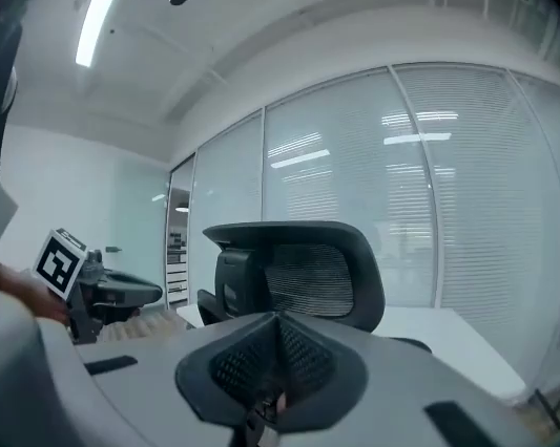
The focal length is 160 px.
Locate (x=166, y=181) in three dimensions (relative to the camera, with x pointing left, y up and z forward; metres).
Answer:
(1.876, 0.744, 2.275)

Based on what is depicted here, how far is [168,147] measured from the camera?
2.313 m

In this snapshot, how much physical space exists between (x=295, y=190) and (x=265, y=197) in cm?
25.2

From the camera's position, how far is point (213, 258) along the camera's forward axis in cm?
140.8

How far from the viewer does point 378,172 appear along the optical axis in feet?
2.664

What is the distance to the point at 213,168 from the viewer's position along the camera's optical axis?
160.7 centimetres

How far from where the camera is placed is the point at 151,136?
6.940ft

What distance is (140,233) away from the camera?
6.331ft

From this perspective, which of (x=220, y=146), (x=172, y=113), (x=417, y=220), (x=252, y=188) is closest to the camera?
(x=417, y=220)

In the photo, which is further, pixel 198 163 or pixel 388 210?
pixel 198 163

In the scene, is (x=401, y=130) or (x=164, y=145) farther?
(x=164, y=145)

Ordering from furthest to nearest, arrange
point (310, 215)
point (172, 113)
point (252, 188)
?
point (172, 113), point (252, 188), point (310, 215)

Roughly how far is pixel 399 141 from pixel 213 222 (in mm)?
1594

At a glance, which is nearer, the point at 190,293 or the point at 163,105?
the point at 190,293

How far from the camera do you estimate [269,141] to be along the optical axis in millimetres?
1257

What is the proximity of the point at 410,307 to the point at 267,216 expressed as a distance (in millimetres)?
1059

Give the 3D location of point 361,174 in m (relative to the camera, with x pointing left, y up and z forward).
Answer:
(-0.475, 0.289, 0.860)

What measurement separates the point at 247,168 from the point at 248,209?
1.241 ft

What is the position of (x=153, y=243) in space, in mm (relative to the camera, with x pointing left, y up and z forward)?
(1969, -288, 2060)

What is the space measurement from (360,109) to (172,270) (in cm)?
299.1

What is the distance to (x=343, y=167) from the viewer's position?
3.032ft

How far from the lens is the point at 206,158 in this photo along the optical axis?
1715mm

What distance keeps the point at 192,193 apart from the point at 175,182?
0.858 m
